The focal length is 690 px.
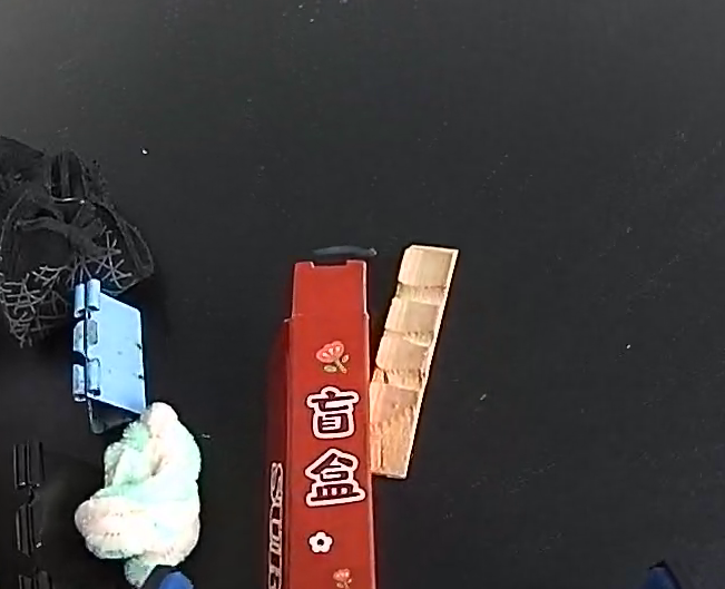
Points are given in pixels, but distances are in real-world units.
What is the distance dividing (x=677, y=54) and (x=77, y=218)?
19.0 cm

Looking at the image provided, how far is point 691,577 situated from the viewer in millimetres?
114

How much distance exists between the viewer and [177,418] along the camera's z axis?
155 millimetres

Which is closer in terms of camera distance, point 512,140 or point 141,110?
point 512,140

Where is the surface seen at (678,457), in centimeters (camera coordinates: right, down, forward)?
(6.6, 3.2, 12.9)

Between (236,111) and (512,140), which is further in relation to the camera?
(236,111)

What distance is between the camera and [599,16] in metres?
0.22

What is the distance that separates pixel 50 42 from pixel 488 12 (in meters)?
0.19

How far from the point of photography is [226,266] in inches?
7.01

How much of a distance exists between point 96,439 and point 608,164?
15.1 centimetres

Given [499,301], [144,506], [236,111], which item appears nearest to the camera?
[144,506]

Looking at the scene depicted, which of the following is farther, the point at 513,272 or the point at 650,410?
the point at 513,272

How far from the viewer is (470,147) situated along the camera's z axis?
0.19m

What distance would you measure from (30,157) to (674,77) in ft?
0.63

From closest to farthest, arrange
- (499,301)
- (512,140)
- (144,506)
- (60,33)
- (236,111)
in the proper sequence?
(144,506) → (499,301) → (512,140) → (236,111) → (60,33)

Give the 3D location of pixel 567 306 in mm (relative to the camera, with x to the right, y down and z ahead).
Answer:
(47, 2, 154)

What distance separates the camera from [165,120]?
0.22 metres

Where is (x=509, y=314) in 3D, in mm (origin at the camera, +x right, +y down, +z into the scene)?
(34, 4, 155)

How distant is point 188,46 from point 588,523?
0.22 metres

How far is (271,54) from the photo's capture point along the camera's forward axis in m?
0.23

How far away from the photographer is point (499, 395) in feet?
0.47

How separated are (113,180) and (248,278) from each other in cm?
6.9

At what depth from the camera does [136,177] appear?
0.21 m
